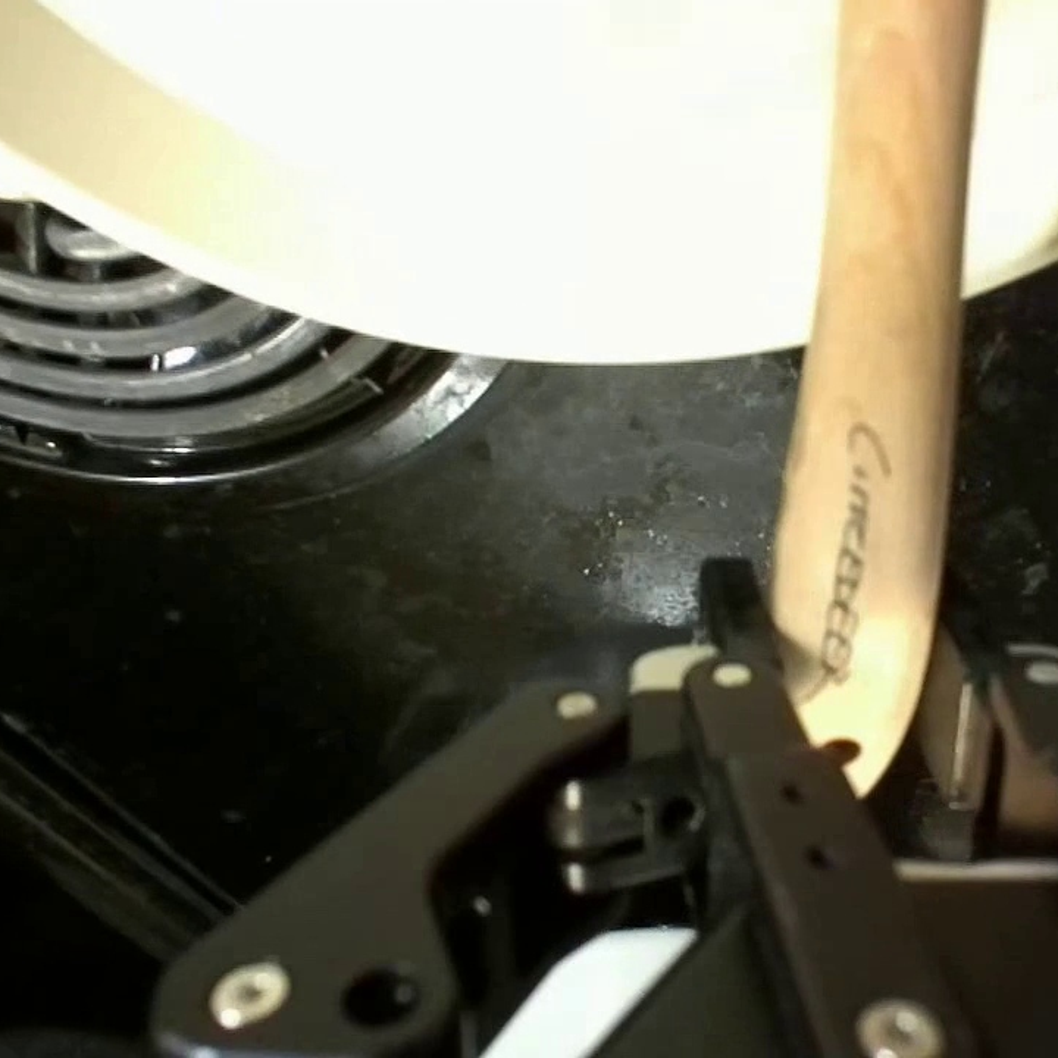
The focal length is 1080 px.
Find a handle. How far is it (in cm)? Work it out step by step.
Position in the image: (872, 435)
Edges: (801, 385), (955, 399)
Size in the image = sqrt((955 - 801)^2 + (399 - 385)^2) = 155 px
True size ≈ 2.0 cm
Depth = focal length * true size / size in the image = 1080 * 2.0 / 155 = 13.9 cm
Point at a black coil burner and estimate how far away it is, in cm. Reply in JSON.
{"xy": [81, 357], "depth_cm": 25.5}
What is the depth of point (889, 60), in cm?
13.3
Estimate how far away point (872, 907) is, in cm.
8.2
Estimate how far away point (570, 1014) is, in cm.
37.2
